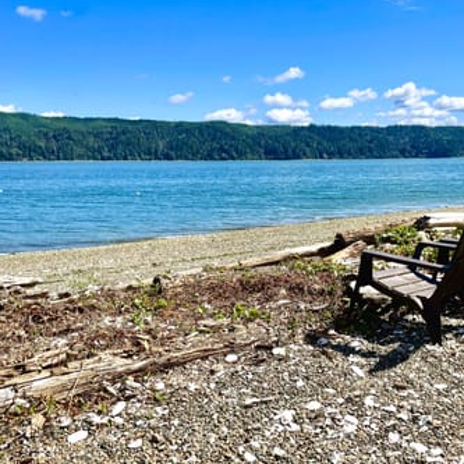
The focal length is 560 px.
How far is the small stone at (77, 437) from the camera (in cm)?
410.9
